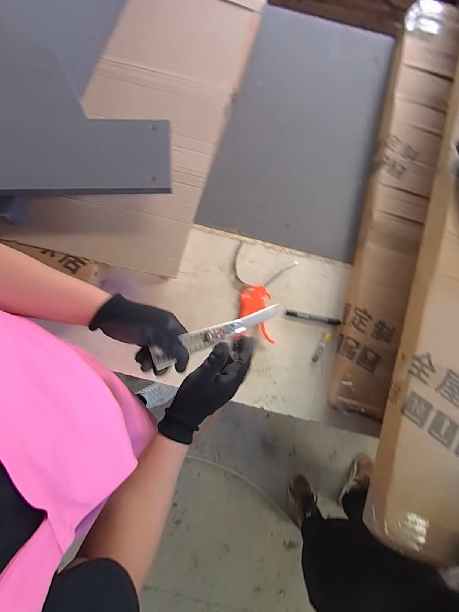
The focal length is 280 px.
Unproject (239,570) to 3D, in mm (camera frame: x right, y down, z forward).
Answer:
(40, 1037, 1100)

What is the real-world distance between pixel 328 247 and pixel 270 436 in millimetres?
887

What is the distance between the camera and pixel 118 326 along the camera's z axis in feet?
1.175

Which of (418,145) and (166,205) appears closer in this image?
(166,205)

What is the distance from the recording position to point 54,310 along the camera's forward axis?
0.334m

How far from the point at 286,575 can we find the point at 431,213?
1347 mm

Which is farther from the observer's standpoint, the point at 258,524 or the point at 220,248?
the point at 258,524

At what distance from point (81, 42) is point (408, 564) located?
1.838 m

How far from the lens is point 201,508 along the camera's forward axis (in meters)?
1.132

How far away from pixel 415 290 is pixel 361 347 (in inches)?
5.98

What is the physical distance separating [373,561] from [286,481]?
1.864 ft

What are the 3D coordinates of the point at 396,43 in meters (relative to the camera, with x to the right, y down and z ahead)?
(0.506, -0.795, 0.851)

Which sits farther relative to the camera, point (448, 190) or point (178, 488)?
point (178, 488)

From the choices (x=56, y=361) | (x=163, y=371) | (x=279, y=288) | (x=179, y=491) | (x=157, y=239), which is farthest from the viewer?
(x=179, y=491)

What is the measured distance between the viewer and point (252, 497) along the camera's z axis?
1160 mm

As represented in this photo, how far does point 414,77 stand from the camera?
0.797 meters

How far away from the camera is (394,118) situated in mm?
747

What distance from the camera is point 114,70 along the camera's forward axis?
0.640 m

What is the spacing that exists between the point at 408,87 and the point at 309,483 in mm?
1407

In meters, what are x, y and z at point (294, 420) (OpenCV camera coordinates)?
(0.286, 0.506, 1.244)

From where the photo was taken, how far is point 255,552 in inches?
44.00

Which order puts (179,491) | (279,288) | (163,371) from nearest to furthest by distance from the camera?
(163,371), (279,288), (179,491)

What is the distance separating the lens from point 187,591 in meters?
1.037
